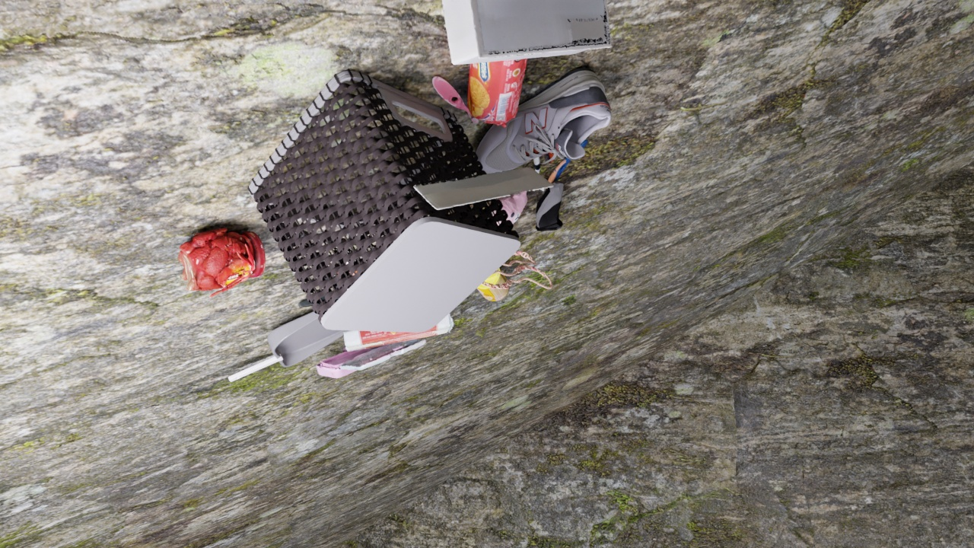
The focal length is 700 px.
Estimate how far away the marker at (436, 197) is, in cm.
119.7
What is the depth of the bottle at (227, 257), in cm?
100.9
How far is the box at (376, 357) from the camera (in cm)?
147.5
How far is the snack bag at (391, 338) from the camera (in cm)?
145.3
